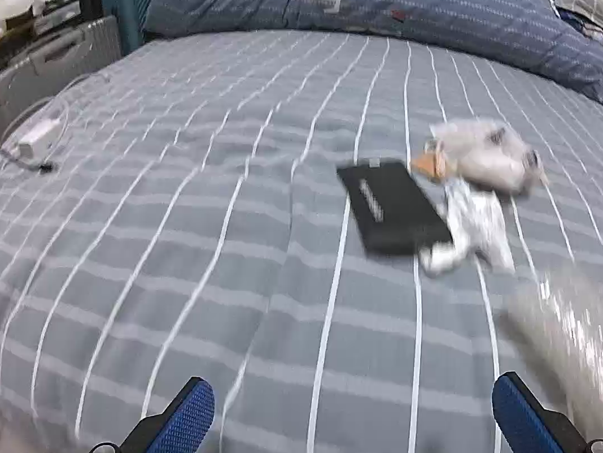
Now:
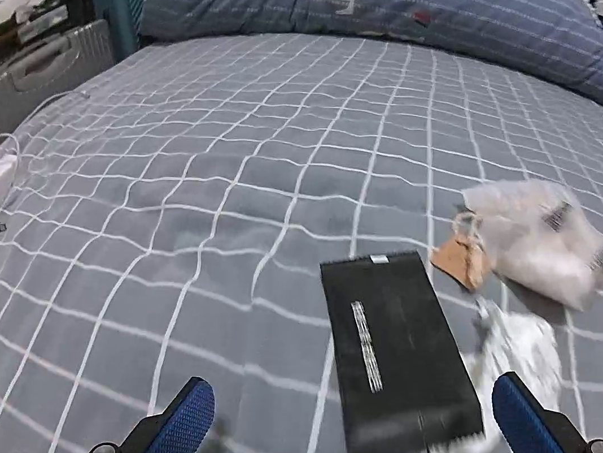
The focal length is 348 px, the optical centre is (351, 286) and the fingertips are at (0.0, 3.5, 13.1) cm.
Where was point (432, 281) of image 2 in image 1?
[411, 175]
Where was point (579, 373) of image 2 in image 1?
[525, 235]
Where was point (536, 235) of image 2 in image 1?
[482, 148]
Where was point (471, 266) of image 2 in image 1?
[438, 167]
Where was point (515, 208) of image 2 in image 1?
[468, 135]
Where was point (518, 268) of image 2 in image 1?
[471, 168]
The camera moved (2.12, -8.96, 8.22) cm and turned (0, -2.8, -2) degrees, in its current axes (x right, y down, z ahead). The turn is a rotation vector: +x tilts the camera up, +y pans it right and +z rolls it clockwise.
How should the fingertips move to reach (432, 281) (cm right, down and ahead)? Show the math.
In image 1: (411, 175)
Lens distortion: small
With the camera's turn undone = (411, 175) rotated by (0, 2.8, 2) degrees = (433, 176)
Disparity in y = 176 − 281 = -105 px
Pixels from centre = 176 − 286 = -110 px
Depth = (focal length × move down − pixels from centre × move ahead) / disparity = (348 × (-8.96) − (-110) × 8.22) / (-105) = (-3118.08 − (-904.2)) / (-105) = -2213.88 / (-105) = 21.1 cm
Right of the camera = (x − centre x) × depth / focal length = (432 − 351) × 21.1 / 348 = 4.9 cm
Down from the camera = (y − centre y) × depth / focal length = (281 − 286) × 21.1 / 348 = -0.3 cm
From the fingertips = (right, down, depth) − fingertips = (4.9, -0.3, 21.1) − (0.0, 3.5, 13.1) = (4.9, -3.8, 8.0) cm
Between the fingers? no
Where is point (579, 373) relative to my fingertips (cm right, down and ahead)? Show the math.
In image 1: (525, 235)
Lens distortion: too large to triangulate
Depth by eye ≈ 17.3 cm
Right of the camera ≈ 13.8 cm
Down from the camera ≈ 5.3 cm
From the fingertips = (right, down, depth) − fingertips = (13.8, 5.3, 17.3) − (0.0, 3.5, 13.1) = (13.8, 1.8, 4.2) cm
Between the fingers? no
